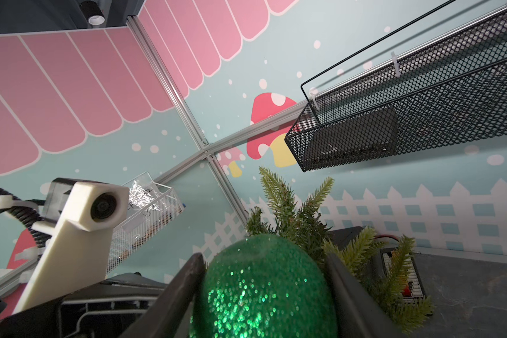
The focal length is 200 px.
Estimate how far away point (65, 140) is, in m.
0.557
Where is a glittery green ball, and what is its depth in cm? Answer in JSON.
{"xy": [265, 294], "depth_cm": 6.9}
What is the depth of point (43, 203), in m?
0.163
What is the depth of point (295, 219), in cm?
20.6
